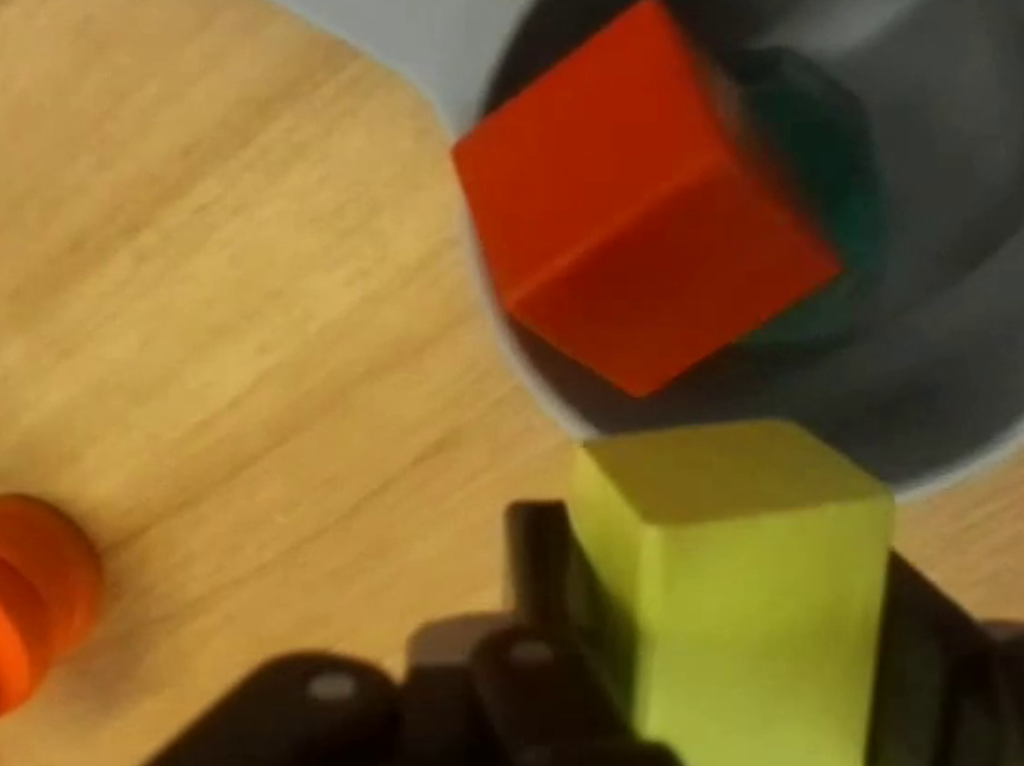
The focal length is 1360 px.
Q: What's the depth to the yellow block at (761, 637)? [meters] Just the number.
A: 0.142
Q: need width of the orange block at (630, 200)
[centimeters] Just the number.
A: 3.3
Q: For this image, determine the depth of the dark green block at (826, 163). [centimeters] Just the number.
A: 19.9
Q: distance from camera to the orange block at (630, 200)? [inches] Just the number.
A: 6.1
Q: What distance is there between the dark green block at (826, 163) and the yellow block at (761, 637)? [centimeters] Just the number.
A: 8.7
